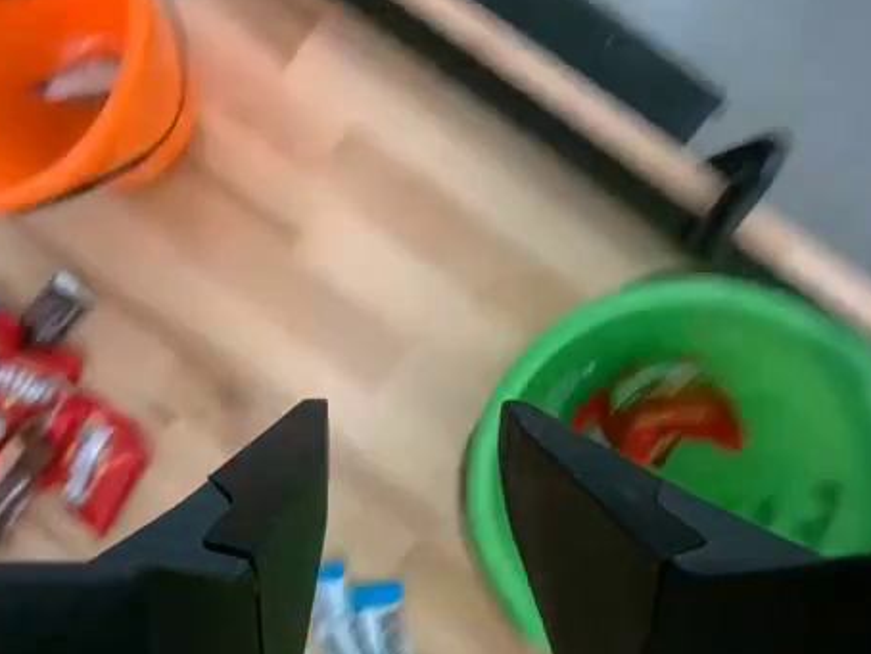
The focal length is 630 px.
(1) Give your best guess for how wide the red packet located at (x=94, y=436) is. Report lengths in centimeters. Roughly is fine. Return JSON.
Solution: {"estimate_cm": 7}
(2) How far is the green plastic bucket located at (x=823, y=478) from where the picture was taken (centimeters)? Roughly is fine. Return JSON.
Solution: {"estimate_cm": 27}
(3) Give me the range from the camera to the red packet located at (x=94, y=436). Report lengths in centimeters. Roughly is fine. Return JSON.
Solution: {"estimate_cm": 41}
